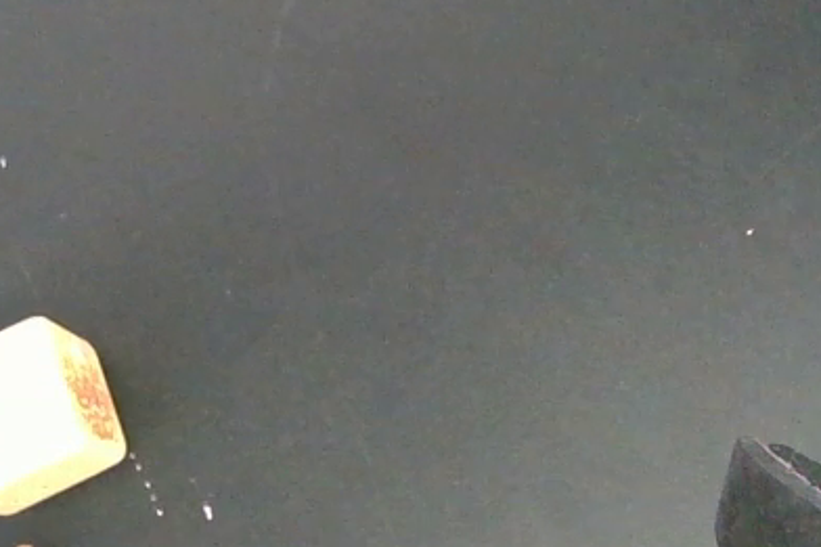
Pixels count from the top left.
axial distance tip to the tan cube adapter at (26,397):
17.0 centimetres
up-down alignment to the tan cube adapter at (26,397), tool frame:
down by 12.6 centimetres
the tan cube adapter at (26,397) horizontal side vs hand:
left
